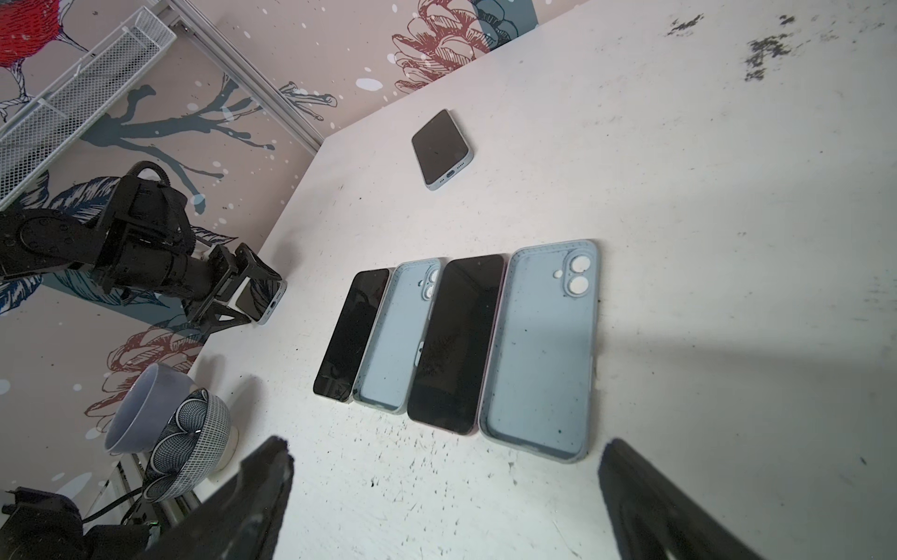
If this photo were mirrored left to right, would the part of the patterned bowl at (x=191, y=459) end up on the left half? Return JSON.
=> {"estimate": "no"}
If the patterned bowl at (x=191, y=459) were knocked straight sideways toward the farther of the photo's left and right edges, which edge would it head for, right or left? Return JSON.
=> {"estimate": "right"}
